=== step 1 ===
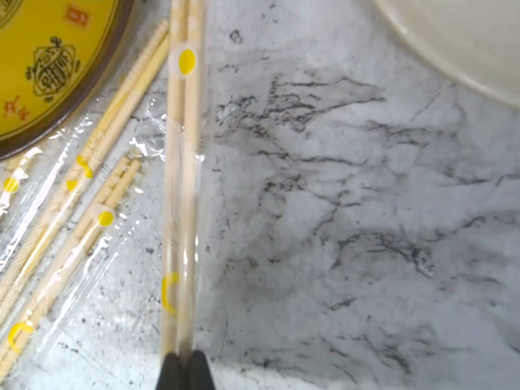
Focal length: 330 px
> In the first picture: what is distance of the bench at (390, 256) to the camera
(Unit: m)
around 0.135 metres
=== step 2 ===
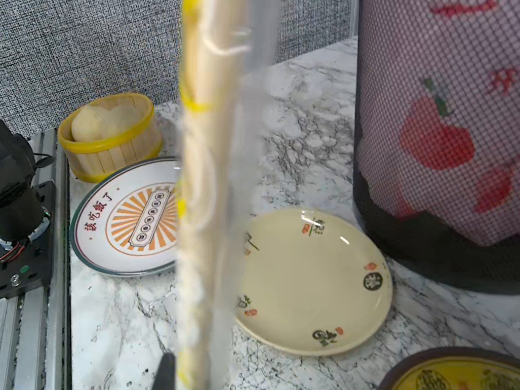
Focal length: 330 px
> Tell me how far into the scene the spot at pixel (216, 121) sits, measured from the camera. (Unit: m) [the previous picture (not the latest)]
around 0.126 metres
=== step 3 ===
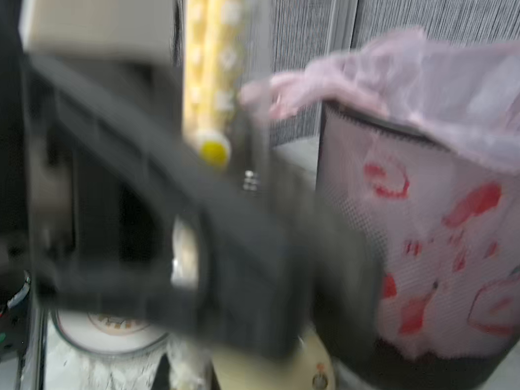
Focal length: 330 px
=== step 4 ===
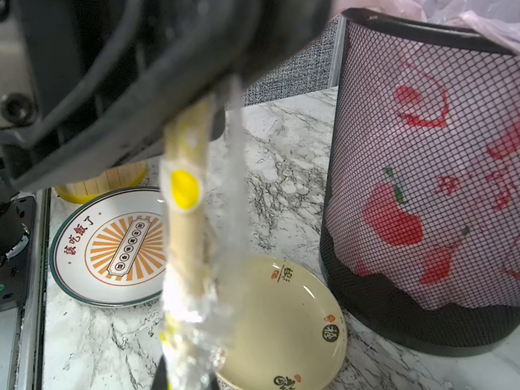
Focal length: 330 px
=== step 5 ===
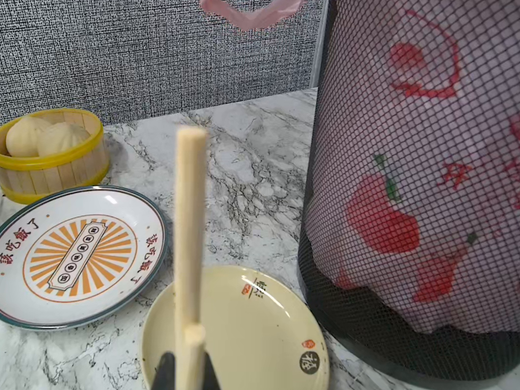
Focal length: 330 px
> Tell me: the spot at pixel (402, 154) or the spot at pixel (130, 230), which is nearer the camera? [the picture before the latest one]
the spot at pixel (402, 154)
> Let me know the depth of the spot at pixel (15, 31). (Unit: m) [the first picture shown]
around 0.113 metres
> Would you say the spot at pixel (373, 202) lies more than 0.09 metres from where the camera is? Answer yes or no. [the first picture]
yes
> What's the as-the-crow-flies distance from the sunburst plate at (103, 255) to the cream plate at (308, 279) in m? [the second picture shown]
around 0.231 metres
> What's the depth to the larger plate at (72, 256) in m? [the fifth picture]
around 0.341 metres
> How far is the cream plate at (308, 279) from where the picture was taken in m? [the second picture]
around 0.341 metres
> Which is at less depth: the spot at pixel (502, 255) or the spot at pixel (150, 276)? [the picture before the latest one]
the spot at pixel (502, 255)
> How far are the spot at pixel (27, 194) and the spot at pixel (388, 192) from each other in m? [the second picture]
around 0.406 metres
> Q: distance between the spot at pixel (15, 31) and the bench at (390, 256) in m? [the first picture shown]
around 0.166 metres
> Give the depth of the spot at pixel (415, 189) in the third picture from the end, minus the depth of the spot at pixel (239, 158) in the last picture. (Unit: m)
-0.285 metres
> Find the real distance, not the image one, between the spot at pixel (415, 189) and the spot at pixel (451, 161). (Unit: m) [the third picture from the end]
around 0.030 metres
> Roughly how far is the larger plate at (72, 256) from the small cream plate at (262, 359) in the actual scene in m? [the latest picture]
around 0.226 metres
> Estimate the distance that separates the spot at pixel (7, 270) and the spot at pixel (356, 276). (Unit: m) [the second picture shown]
around 0.391 metres
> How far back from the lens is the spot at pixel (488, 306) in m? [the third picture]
around 0.309 metres
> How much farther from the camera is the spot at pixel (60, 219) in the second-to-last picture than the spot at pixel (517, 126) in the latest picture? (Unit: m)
0.281 metres
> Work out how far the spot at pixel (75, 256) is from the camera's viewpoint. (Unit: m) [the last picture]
around 0.343 metres
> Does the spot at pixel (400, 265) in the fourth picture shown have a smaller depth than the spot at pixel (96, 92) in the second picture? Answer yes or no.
yes
